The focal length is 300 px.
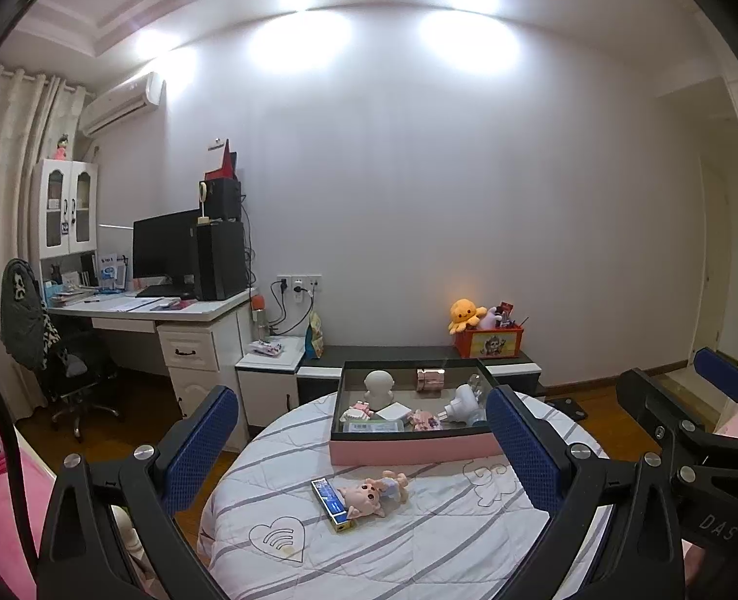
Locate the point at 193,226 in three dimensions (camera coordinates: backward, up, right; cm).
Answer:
(-115.0, 32.9, -77.9)

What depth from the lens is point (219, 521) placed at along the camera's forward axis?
0.237m

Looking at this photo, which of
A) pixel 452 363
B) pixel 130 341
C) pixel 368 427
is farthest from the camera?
pixel 130 341

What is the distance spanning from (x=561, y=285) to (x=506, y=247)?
1.462ft

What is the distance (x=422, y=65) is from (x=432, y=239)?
40.11 inches

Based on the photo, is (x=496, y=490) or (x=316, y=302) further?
(x=316, y=302)

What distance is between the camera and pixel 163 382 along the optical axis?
1.743 m

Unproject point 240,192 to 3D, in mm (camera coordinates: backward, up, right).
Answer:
(-1344, 542, -644)

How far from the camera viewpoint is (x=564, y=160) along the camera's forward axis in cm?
135.0

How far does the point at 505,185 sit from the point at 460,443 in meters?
1.447

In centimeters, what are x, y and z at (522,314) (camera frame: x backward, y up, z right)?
(-154.0, -8.3, 86.6)

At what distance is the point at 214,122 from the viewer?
135.5cm

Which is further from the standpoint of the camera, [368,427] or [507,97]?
[507,97]

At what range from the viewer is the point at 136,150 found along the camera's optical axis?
4.528ft

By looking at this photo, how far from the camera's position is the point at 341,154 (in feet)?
4.566

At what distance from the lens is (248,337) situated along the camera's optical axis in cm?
139.5

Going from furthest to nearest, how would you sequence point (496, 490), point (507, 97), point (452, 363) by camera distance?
point (507, 97) > point (452, 363) > point (496, 490)

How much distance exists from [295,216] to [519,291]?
49.92 inches

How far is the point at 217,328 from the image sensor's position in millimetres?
1101

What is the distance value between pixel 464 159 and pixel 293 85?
3.342 ft

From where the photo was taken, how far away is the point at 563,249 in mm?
1456

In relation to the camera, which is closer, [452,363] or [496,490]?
[496,490]

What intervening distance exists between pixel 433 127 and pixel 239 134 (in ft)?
3.450
